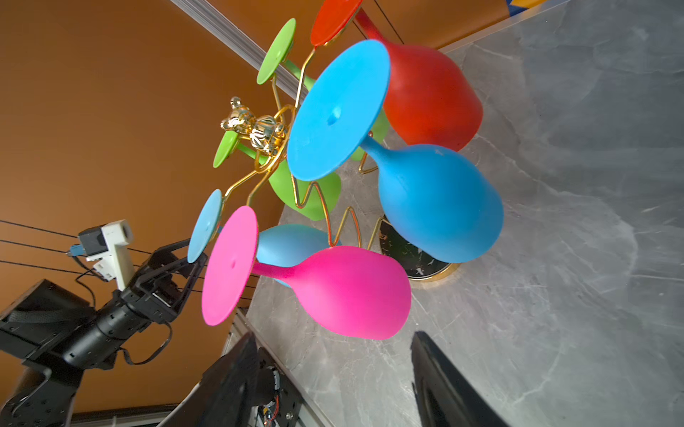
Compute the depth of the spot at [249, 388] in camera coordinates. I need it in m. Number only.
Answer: 0.086
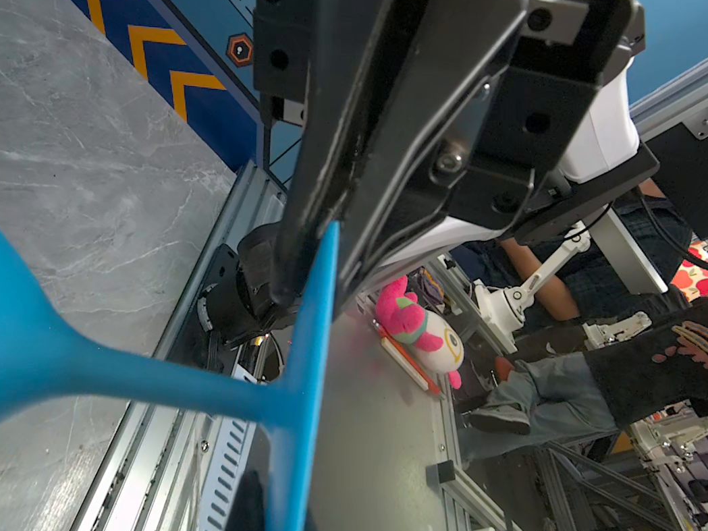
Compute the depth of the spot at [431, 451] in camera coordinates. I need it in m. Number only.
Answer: 0.795
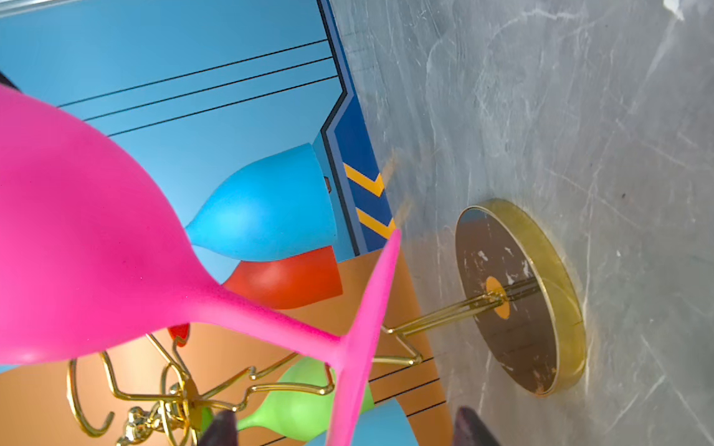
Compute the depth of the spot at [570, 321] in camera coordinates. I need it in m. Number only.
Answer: 0.300
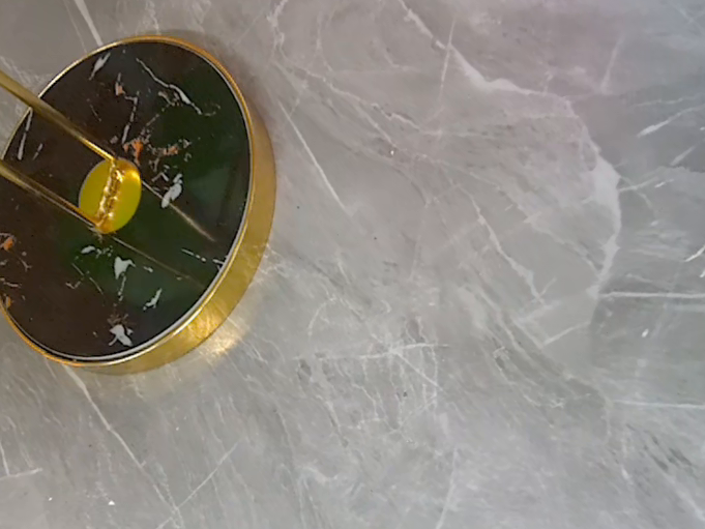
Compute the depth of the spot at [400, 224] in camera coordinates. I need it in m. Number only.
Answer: 0.308
